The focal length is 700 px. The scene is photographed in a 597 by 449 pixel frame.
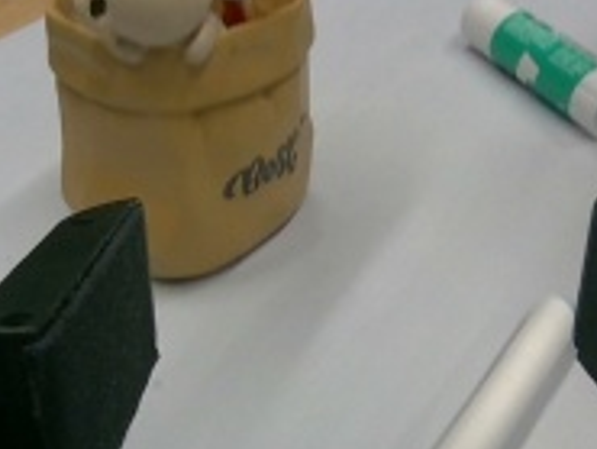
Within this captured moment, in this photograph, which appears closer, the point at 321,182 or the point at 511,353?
the point at 511,353

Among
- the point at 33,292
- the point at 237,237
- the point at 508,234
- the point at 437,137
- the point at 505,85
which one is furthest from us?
the point at 505,85

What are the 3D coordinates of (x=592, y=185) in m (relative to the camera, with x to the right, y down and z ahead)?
(0.109, -0.014, 0.259)

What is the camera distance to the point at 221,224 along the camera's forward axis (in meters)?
0.21

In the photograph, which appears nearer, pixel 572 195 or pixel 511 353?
pixel 511 353

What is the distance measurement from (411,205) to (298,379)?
0.09 m

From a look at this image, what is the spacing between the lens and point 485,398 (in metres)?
0.18

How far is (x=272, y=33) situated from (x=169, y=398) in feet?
0.34

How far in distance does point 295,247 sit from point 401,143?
0.248 feet

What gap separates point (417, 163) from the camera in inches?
10.79

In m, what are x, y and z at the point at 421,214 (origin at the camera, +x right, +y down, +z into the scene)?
(0.044, -0.003, 0.249)

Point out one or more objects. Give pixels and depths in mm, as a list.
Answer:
- green-and-white glue stick [553,62]: 292 mm

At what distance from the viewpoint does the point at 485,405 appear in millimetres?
175

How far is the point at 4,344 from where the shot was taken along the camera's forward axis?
71mm

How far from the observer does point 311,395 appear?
0.619 ft

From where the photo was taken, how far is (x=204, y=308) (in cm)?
21.6

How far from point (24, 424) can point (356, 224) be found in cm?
18.1

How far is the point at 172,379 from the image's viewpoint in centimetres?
19.5
